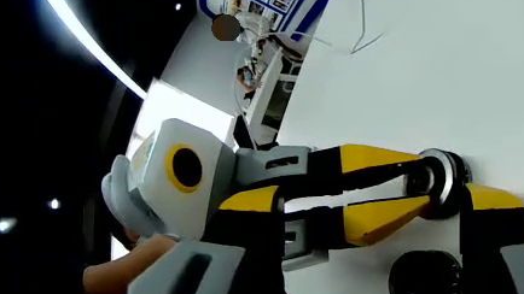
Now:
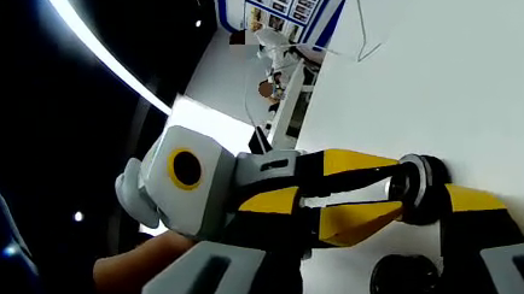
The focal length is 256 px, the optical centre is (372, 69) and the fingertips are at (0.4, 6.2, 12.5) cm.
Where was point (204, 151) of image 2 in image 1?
[204, 147]
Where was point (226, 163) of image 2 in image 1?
[226, 160]
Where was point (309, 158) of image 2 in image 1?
[322, 154]
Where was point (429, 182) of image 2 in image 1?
[455, 176]
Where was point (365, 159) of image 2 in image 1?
[385, 155]
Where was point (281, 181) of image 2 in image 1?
[289, 179]
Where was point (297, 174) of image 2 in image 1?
[310, 171]
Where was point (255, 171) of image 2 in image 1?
[259, 169]
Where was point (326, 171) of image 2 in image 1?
[345, 168]
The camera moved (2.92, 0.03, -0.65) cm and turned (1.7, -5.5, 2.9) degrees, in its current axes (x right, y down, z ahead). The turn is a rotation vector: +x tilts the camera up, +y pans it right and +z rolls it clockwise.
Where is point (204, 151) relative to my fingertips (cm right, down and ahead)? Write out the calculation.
In image 1: (204, 147)
Lens distortion: too large to triangulate
Depth ≈ 13.2 cm
Right of the camera ≈ -10.7 cm
Down from the camera ≈ 5.3 cm
From the fingertips = (right, down, depth) − fingertips = (-10.7, 5.3, 13.2) − (0.4, 6.2, 12.5) = (-11.1, -0.9, 0.7) cm
Would the fingertips close on that exact spot? no
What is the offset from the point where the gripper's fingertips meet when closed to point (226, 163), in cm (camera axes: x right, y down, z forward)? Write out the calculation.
In image 1: (226, 160)
Lens distortion: too large to triangulate
Depth ≈ 14.8 cm
Right of the camera ≈ -10.1 cm
Down from the camera ≈ 6.6 cm
From the fingertips = (right, down, depth) − fingertips = (-10.1, 6.6, 14.8) − (0.4, 6.2, 12.5) = (-10.5, 0.4, 2.3) cm
Would the fingertips close on that exact spot? no
